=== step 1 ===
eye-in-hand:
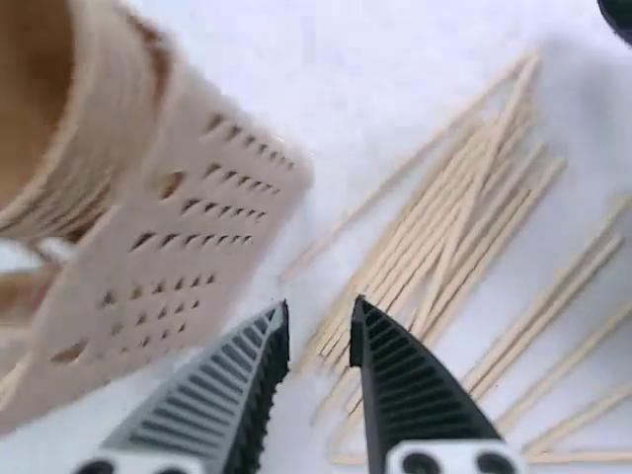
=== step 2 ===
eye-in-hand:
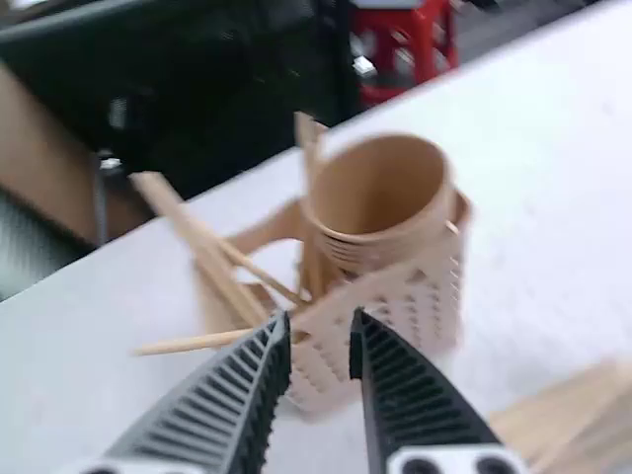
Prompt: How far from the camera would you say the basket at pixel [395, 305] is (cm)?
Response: The depth is 25.7 centimeters.

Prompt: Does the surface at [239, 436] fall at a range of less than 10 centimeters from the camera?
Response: yes

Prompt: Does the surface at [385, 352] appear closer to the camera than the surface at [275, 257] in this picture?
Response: yes

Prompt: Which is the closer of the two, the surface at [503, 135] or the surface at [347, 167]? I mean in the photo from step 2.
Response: The surface at [347, 167], I think.

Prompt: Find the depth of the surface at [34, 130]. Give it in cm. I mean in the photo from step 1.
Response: 16.6 centimeters.

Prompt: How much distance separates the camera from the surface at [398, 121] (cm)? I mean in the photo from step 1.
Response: About 27.7 centimeters from the camera.

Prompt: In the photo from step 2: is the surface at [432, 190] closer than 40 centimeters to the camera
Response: yes

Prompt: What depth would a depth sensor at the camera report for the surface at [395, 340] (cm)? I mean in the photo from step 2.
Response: The camera is 11.3 centimeters from the surface at [395, 340].

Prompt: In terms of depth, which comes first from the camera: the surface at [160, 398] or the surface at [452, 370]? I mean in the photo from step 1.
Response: It looks like the surface at [160, 398] is nearer.

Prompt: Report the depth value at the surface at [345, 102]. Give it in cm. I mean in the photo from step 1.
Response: 28.8 centimeters.

